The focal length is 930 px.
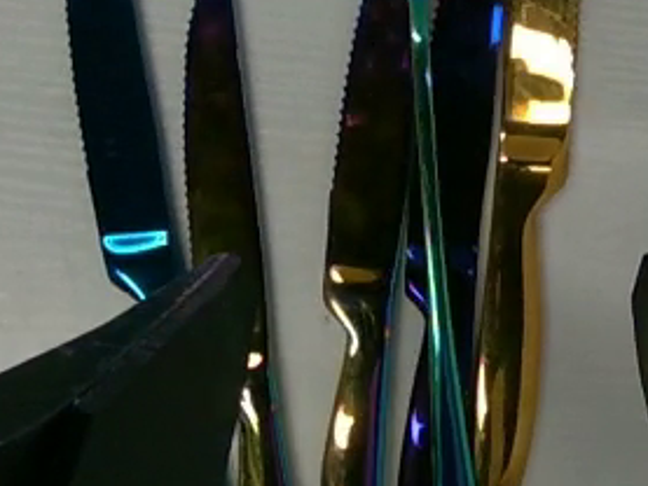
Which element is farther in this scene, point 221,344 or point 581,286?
point 581,286

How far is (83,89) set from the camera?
9.52 inches

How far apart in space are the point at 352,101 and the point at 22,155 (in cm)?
8.8

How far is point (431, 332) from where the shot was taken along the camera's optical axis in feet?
0.800

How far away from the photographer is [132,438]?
101 mm

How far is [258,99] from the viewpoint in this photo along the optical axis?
23.8 centimetres

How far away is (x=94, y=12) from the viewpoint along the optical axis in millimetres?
236

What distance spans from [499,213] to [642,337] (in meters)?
0.098

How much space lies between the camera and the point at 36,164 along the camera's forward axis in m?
0.250

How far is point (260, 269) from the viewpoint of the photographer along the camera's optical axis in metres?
0.249

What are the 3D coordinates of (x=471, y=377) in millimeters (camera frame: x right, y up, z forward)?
(39, -35, 246)

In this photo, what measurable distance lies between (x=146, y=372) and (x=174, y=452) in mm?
15

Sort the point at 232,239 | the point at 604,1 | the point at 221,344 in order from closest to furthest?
the point at 221,344
the point at 604,1
the point at 232,239

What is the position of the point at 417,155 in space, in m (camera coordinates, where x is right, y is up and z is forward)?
(0.024, 0.023, 0.234)

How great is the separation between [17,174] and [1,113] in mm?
16

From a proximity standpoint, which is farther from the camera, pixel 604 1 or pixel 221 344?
pixel 604 1

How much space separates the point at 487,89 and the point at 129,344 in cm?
14.4

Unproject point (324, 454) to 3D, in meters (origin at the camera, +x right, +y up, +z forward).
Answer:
(0.001, -0.057, 0.260)

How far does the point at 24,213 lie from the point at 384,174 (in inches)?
3.77

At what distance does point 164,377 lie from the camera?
110 millimetres

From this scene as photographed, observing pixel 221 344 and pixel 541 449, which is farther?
pixel 541 449

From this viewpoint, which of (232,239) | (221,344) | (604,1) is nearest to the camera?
(221,344)

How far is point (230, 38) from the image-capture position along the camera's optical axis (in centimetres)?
23.4
